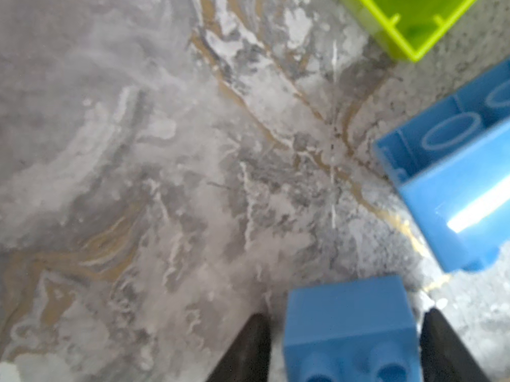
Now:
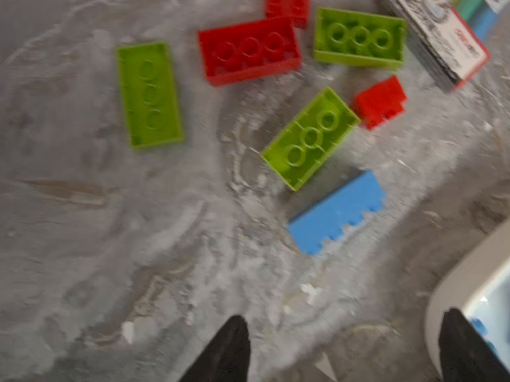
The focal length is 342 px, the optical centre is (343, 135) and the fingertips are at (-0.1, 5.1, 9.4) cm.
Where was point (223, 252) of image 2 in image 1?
[205, 220]
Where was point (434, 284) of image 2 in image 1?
out of view
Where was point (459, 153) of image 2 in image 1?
out of view
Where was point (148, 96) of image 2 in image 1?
out of view
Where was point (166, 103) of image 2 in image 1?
out of view
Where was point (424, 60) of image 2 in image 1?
out of view
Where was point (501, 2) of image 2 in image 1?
out of view
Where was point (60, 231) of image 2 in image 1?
out of view
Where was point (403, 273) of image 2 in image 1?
out of view
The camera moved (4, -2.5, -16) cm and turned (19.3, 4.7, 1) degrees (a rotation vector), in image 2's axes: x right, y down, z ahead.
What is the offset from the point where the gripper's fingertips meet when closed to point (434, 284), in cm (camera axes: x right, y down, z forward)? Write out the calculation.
In image 1: out of view, so can't triangulate
Depth ≈ 25.4 cm
Right of the camera ≈ 6.7 cm
Down from the camera ≈ 10.3 cm
From the fingertips = (right, down, depth) − fingertips = (6.7, 10.3, 25.4) − (-0.1, 5.1, 9.4) = (6.8, 5.2, 16.0) cm
Would closing now pinch that exact spot? no
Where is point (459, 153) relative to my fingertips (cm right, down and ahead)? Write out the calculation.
In image 1: out of view, so can't triangulate
Depth ≈ 26.9 cm
Right of the camera = (x − centre x) × depth ÷ focal length = (459 − 343) × 26.9 ÷ 342 = 9.1 cm
Down from the camera = (y − centre y) × depth ÷ focal length = (153 − 135) × 26.9 ÷ 342 = 1.4 cm
From the fingertips = (right, down, depth) − fingertips = (9.1, 1.4, 26.9) − (-0.1, 5.1, 9.4) = (9.2, -3.7, 17.5) cm
Would closing now pinch that exact spot? no
